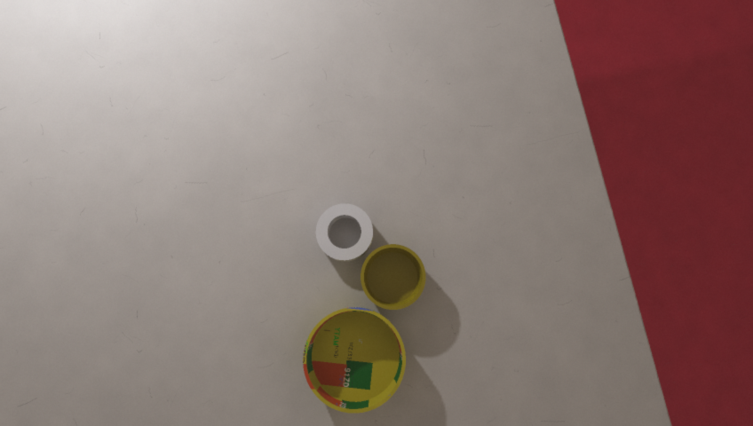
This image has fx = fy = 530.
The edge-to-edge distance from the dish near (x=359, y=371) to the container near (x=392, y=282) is 0.6 cm.
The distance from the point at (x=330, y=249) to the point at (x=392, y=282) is 6.7 cm.
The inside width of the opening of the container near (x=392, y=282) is 5.4 cm.
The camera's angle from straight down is 9°.
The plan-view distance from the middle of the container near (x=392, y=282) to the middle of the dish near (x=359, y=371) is 8.1 cm.
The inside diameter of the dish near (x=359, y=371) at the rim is 8.5 cm.
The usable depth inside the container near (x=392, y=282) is 2.5 cm.
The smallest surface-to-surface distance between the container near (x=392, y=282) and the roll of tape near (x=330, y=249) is 0.6 cm.
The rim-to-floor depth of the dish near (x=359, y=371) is 2.7 cm.
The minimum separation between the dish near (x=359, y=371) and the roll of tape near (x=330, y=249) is 4.4 cm.
